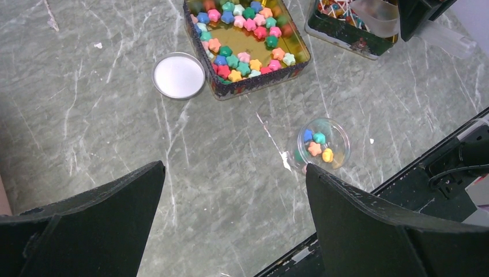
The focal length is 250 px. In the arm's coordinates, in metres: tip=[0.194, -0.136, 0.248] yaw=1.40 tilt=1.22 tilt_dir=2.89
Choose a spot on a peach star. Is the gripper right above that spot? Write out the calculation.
Peach star: at (255, 64)
Going straight down, the gripper lands at: (205, 202)
Error right in the picture ≈ 0.070 m
Error up in the picture ≈ 0.231 m
Picture right, in the arm's axes = (cos(yaw), sin(yaw)) = (cos(1.40), sin(1.40)) = (0.170, 0.985)
Picture up, in the arm's axes = (-sin(yaw), cos(yaw)) = (-0.985, 0.170)
Move = error right × picture right + error up × picture up = 0.070 × (0.170, 0.985) + 0.231 × (-0.985, 0.170) = (-0.216, 0.108) m
Target = tip + move = (0.194, -0.136) + (-0.216, 0.108) = (-0.022, -0.028) m
Distance to move = √((-0.216)² + 0.108²) = 0.241 m
Lined up (within 0.02 m)? 0.241 ≥ 0.02, so no
